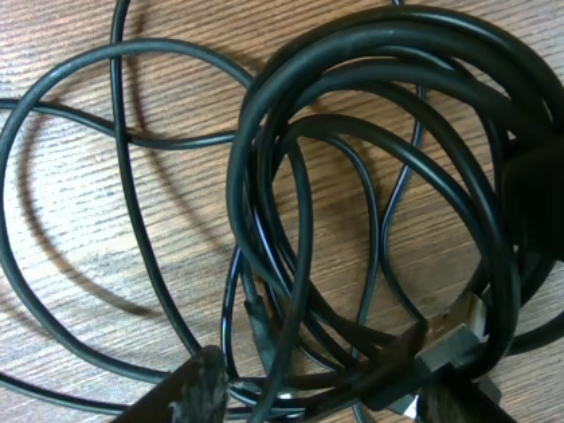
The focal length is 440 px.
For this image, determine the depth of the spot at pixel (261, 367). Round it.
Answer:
17 centimetres
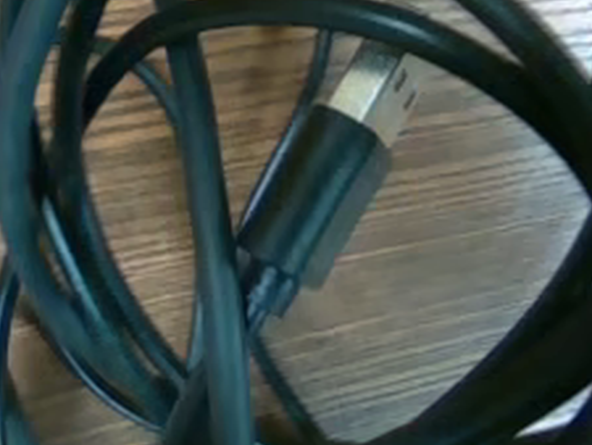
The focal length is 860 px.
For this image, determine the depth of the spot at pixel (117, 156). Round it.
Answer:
16 centimetres
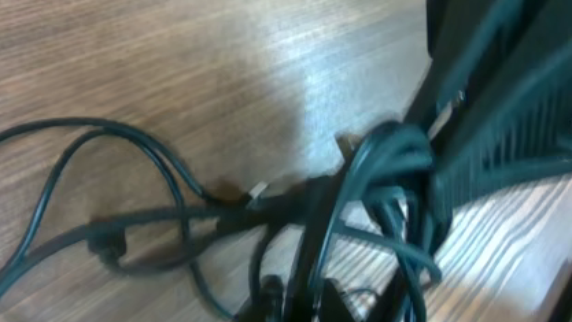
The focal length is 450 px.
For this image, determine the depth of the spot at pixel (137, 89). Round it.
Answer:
22 centimetres
